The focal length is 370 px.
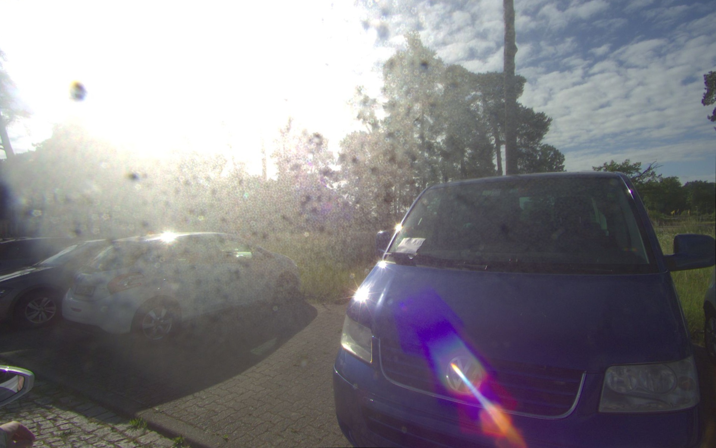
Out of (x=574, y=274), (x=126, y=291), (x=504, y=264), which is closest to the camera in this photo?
(x=574, y=274)

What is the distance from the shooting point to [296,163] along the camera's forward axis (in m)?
61.4

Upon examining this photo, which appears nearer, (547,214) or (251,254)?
(547,214)

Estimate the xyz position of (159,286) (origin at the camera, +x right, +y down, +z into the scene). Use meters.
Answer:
(-2.74, 0.74, 5.03)

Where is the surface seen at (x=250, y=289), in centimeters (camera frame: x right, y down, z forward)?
(-187, 99, 636)

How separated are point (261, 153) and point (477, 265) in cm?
3206

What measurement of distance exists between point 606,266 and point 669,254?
35 centimetres

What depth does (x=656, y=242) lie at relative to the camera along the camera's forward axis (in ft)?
6.78

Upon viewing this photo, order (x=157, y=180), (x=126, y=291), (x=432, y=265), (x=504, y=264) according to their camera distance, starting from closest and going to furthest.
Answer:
(x=504, y=264)
(x=432, y=265)
(x=126, y=291)
(x=157, y=180)

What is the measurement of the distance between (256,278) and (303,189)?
58.7 m

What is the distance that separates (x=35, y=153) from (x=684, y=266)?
83.9ft

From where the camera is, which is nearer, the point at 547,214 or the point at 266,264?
the point at 547,214

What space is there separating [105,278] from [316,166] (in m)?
56.2

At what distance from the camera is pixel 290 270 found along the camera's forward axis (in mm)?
7225

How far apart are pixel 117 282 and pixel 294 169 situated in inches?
2311

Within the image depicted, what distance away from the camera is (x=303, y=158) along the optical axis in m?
62.2

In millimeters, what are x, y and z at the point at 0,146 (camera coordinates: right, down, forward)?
(-29580, -6648, 30258)

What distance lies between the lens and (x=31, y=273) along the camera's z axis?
243 inches

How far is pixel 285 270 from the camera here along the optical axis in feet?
23.4

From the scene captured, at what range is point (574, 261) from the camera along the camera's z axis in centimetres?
206

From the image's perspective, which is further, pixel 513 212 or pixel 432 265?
pixel 513 212

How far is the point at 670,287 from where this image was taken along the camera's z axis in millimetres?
1785

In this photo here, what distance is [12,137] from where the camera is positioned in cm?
3132
